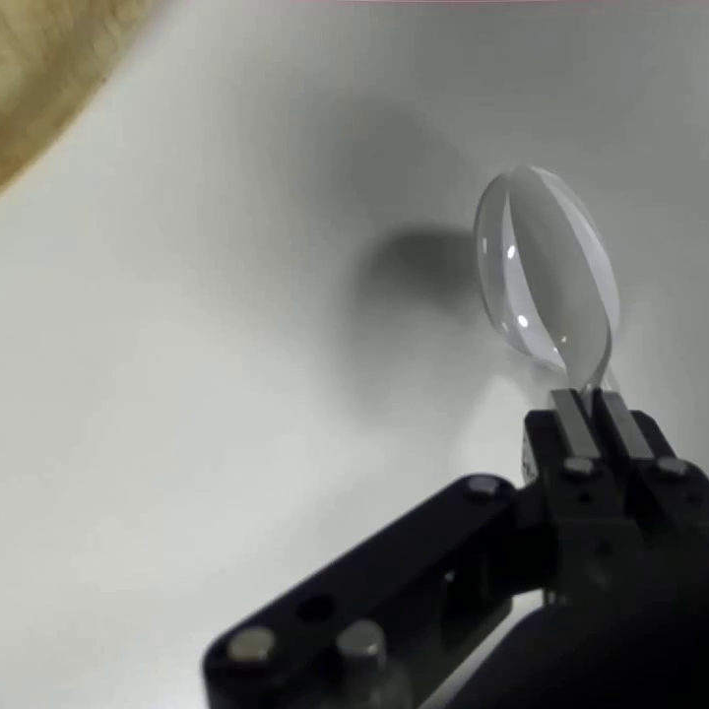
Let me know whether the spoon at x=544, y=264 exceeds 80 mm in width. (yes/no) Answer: no
